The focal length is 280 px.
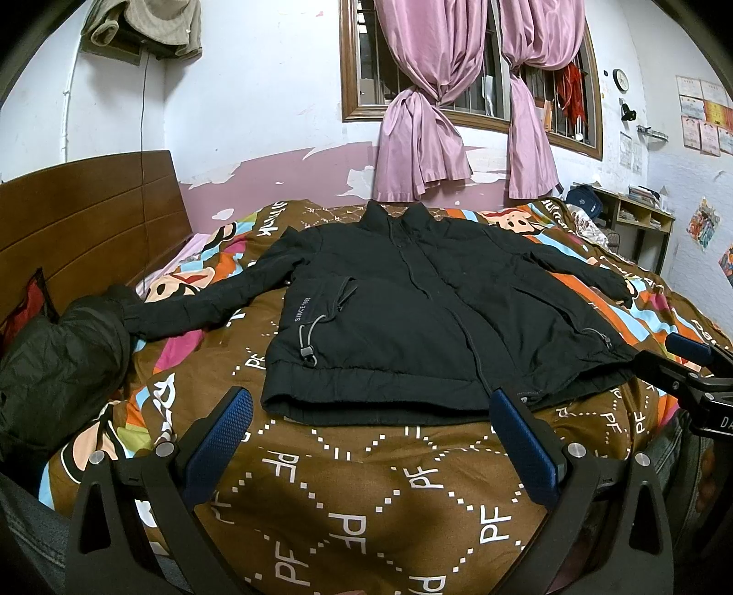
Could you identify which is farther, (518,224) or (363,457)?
(518,224)

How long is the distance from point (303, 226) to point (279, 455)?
838mm

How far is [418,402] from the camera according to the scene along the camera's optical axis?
0.746 feet

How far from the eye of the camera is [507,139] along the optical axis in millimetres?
1198

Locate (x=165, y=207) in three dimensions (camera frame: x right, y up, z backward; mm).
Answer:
(-879, 441, -927)

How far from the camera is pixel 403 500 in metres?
0.159

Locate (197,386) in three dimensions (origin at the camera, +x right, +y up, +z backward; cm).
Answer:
(-18.6, -8.5, -25.7)

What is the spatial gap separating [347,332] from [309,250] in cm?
39.2

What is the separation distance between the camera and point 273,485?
0.158 metres

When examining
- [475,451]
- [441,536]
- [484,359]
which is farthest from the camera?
[484,359]

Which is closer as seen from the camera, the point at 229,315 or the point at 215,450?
the point at 215,450

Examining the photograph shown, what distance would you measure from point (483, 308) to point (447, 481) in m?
0.270

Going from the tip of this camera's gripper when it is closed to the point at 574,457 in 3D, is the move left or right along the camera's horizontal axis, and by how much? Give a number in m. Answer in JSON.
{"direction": "right", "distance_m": 0.060}

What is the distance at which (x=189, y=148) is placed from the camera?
1006 mm

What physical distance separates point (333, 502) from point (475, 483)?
0.346 feet

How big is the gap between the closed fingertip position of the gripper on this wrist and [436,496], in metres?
0.113

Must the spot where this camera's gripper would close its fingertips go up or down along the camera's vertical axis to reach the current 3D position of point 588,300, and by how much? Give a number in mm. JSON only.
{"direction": "up", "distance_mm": 51}

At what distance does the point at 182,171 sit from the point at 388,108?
1.052m

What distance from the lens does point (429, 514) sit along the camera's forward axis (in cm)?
15.0

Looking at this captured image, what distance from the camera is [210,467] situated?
2.74 inches

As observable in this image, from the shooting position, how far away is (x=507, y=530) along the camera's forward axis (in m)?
0.134

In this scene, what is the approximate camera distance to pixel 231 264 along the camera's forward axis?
75.7cm

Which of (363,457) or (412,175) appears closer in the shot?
(363,457)

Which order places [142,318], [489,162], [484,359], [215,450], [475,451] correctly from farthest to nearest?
[489,162] → [142,318] → [484,359] → [475,451] → [215,450]

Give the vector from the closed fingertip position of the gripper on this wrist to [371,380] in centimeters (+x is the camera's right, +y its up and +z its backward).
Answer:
(0.3, -2.7, -10.4)

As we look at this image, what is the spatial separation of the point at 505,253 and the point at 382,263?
296 millimetres

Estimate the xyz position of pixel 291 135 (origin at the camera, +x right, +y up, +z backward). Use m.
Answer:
(-0.357, 0.805, -1.092)
